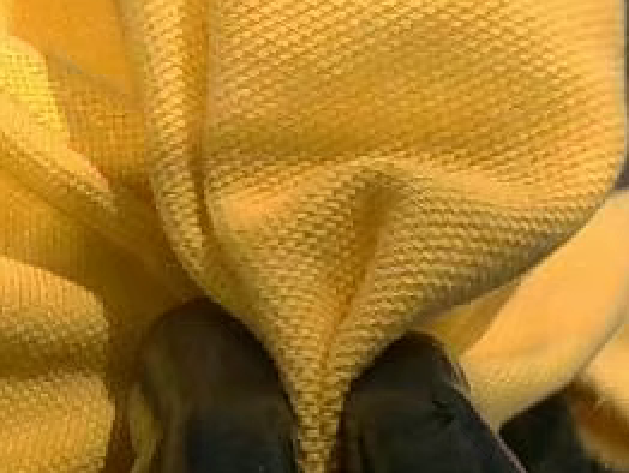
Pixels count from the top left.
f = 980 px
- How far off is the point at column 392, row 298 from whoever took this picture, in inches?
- 3.2 inches
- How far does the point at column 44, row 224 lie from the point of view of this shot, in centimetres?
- 9.6 centimetres
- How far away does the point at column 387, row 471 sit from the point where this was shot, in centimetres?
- 6.8 centimetres
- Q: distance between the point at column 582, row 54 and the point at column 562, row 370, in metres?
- 0.058 metres
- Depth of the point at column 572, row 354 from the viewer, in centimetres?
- 13.7 centimetres
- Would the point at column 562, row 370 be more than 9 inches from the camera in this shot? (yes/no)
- No
